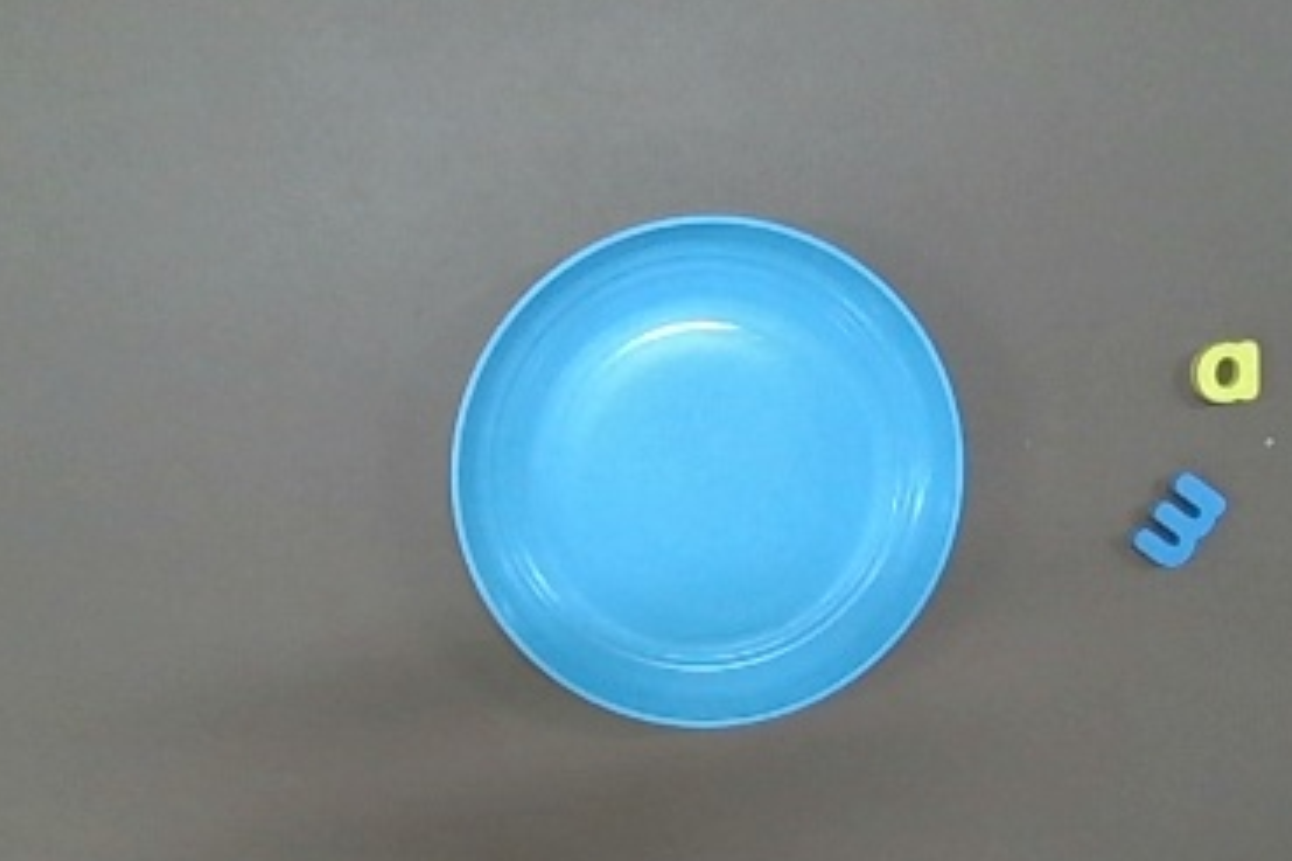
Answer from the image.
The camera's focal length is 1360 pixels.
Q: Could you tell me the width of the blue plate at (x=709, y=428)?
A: 19.6 centimeters.
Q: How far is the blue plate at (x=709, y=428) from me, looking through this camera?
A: 53.6 centimeters.
